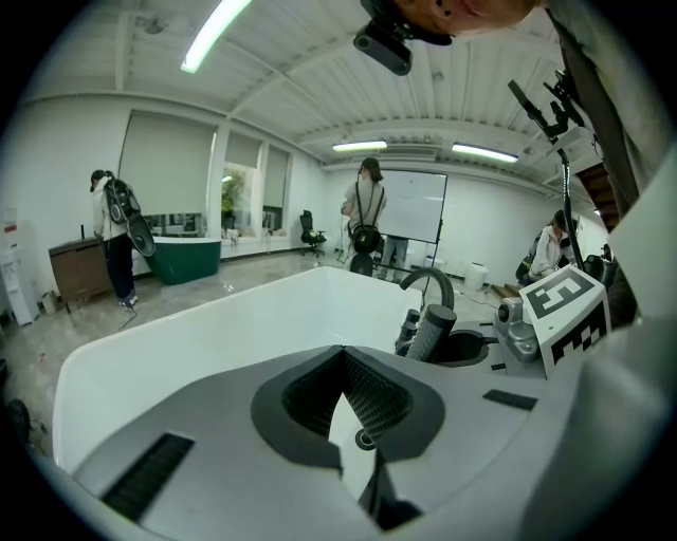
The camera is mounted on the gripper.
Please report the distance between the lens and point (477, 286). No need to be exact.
2.8 m

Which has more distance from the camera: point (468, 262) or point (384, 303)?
point (468, 262)

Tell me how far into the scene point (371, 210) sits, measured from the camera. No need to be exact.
1.4 m

